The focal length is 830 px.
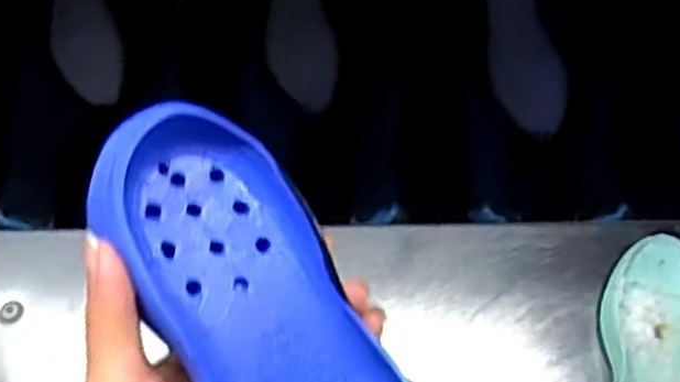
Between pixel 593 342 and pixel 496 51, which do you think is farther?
pixel 496 51

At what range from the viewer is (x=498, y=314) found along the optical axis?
0.590 metres

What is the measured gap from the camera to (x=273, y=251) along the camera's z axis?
1.069ft

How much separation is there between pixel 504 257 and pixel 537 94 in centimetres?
18.6

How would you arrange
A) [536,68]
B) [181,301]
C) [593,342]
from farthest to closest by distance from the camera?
[536,68]
[593,342]
[181,301]

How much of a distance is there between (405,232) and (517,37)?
9.12 inches

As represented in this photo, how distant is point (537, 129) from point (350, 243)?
0.223m

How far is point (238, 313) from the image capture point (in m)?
0.311

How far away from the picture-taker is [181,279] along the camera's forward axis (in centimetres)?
30.7

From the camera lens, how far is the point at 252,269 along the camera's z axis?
320mm

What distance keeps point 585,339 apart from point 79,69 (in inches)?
18.73

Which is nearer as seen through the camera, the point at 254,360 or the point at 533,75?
the point at 254,360

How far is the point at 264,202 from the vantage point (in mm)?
330

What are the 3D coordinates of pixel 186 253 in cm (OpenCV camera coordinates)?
(-5.6, 2.3, 31.2)

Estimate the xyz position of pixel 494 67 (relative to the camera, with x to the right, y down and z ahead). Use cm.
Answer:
(13.9, -11.1, 73.8)

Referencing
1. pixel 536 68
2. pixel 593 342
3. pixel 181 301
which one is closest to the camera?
pixel 181 301

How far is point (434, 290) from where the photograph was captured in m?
0.597

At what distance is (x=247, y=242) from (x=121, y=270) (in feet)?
0.167

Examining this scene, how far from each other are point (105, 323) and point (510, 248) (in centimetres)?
38.6

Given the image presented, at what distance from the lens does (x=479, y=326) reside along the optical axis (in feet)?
1.924

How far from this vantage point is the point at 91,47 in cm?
74.0

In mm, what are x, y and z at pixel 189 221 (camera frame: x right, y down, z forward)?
(-56, 12, 317)
